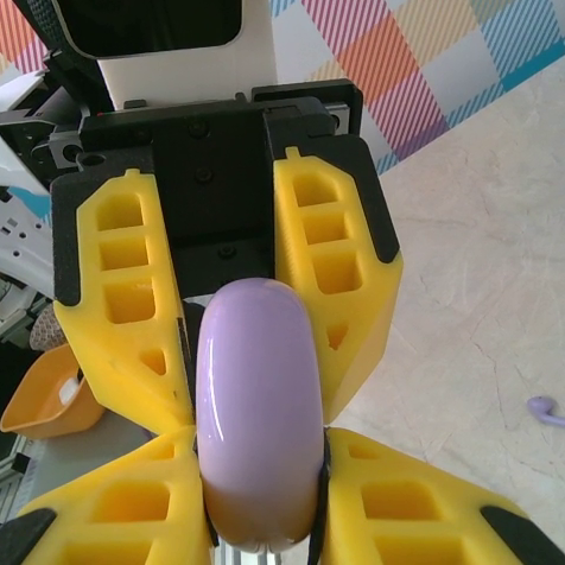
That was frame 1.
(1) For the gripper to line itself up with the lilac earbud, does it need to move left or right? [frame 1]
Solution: right
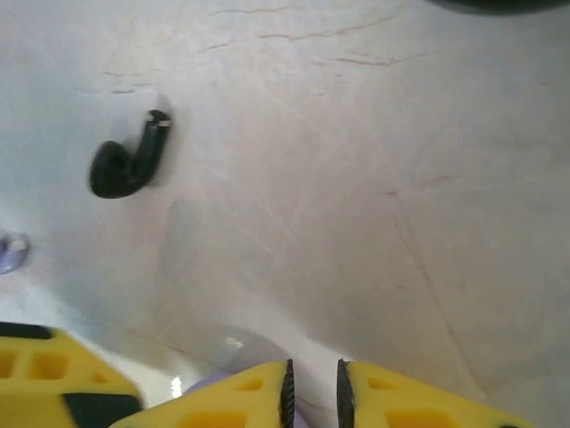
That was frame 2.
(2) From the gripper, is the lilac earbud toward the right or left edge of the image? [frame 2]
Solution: left
